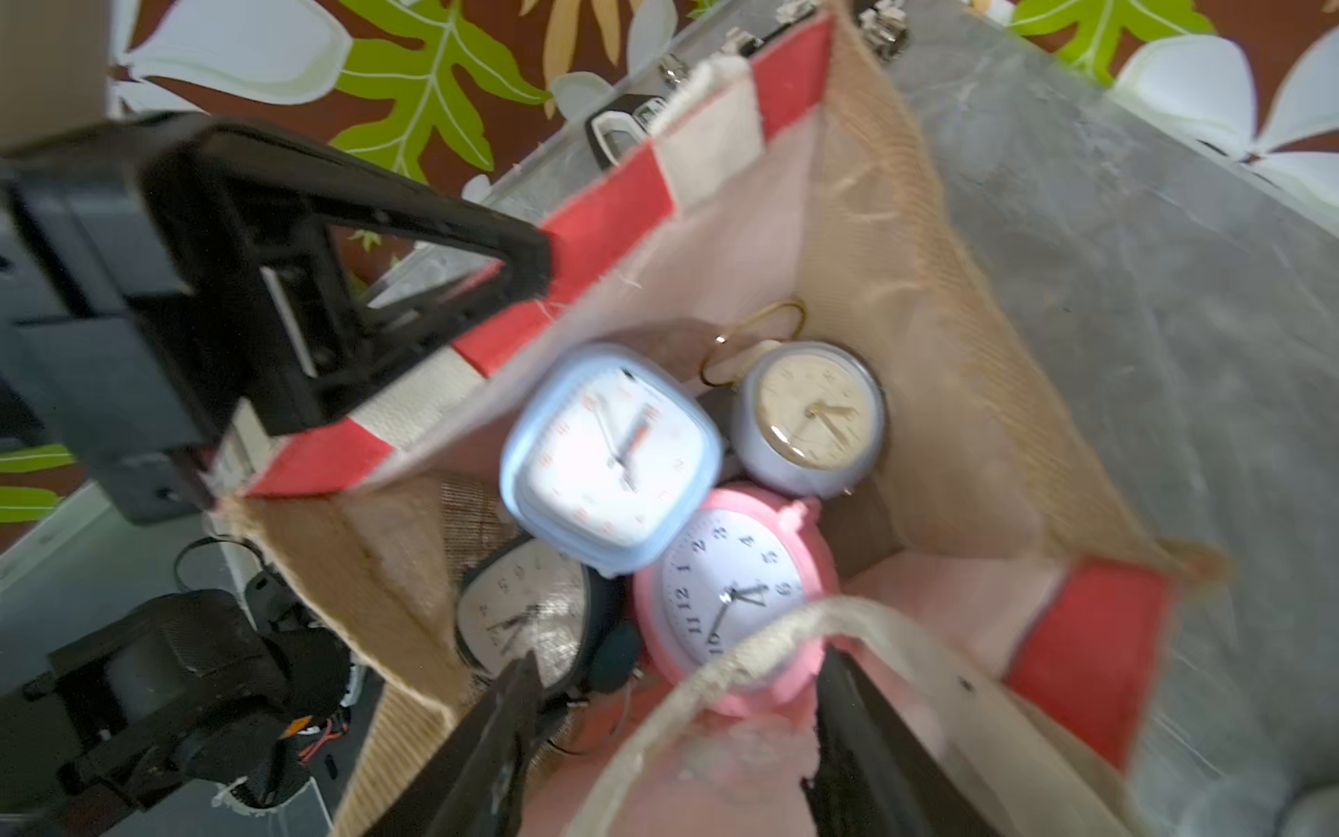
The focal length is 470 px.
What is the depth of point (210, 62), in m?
0.312
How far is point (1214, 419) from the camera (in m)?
0.317
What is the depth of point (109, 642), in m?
0.233
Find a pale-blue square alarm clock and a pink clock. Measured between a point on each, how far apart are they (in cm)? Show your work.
Pale-blue square alarm clock: at (611, 455), depth: about 21.7 cm
Pink clock: at (733, 579), depth: about 25.1 cm
Difference in the image plane: about 8.9 cm
Depth difference = 25.1 - 21.7 = 3.4 cm
Total distance = sqrt(difference in the image plane^2 + depth difference^2) = sqrt(8.9^2 + 3.4^2) = 9.5 cm
